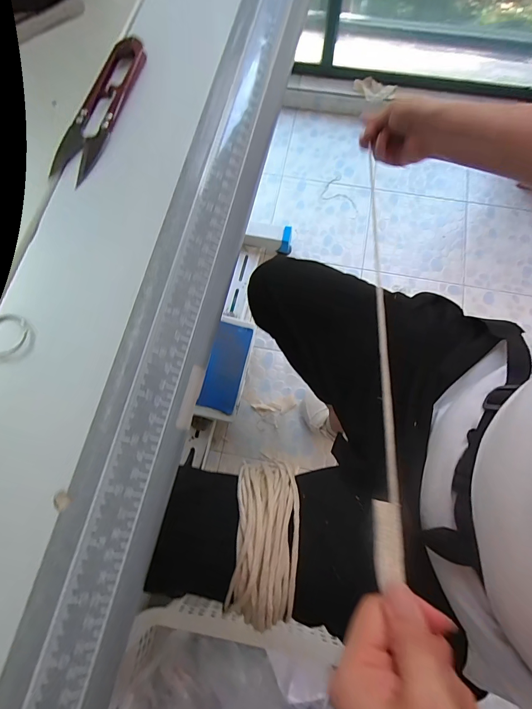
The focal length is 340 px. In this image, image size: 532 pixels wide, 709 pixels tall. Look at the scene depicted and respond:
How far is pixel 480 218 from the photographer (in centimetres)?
108.7

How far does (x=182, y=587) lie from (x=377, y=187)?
115.7 cm

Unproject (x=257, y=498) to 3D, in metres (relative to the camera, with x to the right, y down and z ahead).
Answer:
(-0.008, 0.143, 0.337)

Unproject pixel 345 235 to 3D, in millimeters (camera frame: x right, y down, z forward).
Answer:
(248, -372, 1058)

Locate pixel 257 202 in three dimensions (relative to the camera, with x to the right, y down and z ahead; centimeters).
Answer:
(-2.7, -47.9, 106.9)

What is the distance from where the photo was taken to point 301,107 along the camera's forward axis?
1.18 m

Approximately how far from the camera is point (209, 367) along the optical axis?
2.832 ft

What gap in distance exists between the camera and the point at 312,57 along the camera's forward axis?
1.17 meters

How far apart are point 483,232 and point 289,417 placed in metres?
0.86

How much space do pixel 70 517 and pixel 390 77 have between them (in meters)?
1.47

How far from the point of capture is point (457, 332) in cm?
39.1

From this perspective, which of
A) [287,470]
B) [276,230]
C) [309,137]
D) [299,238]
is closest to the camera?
[287,470]

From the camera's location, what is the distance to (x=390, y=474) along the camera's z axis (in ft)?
0.82

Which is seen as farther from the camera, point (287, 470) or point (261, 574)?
point (287, 470)

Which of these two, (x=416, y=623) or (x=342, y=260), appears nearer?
(x=416, y=623)

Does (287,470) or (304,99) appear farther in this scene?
(304,99)

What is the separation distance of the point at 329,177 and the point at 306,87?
31.7 centimetres

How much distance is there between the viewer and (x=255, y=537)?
30.4 cm

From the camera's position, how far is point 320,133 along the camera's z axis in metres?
1.18

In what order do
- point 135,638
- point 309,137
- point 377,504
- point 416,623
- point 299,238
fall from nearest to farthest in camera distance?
1. point 416,623
2. point 377,504
3. point 135,638
4. point 299,238
5. point 309,137

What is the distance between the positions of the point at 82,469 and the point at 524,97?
1594 millimetres

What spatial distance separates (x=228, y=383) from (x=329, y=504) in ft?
1.81

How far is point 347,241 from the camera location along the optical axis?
105.0 cm
